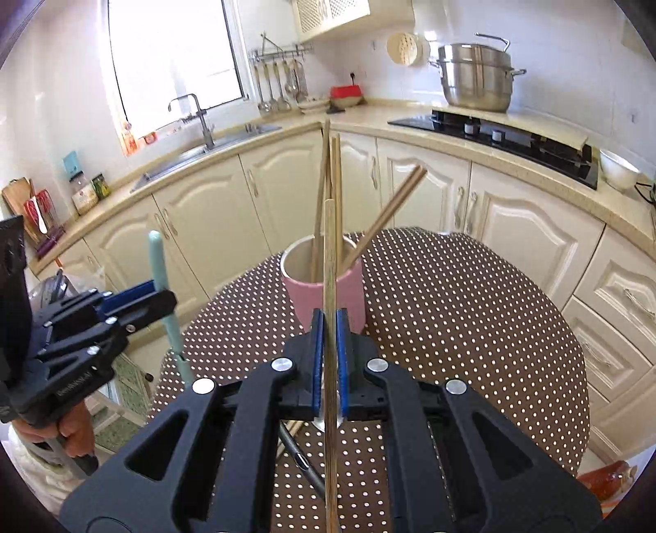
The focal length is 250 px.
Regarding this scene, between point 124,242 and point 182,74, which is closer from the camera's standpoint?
point 124,242

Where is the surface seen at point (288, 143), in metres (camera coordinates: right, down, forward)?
(-0.223, -0.566, 1.184)

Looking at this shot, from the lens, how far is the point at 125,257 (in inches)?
36.06

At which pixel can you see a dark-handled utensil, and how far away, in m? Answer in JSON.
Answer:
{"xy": [299, 455], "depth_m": 0.215}

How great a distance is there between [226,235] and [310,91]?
1.259 metres

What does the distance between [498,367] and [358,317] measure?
0.685 feet

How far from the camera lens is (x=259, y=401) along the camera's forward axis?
6.7 centimetres

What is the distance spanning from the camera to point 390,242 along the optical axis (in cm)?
48.2

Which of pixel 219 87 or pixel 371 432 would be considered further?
pixel 219 87

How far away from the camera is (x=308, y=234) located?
61.84 inches

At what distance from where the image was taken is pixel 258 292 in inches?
16.95

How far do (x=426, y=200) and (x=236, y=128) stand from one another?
1.347 m

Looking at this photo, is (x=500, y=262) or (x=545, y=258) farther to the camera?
(x=545, y=258)

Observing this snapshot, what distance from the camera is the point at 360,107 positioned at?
1.509 metres

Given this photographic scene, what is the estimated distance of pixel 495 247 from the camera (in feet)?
2.138

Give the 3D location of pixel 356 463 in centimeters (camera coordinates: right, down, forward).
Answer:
(2.7, 22.9, 20.3)

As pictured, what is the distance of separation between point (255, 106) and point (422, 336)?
69.08 inches

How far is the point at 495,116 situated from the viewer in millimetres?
579

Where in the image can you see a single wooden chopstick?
[329, 254]
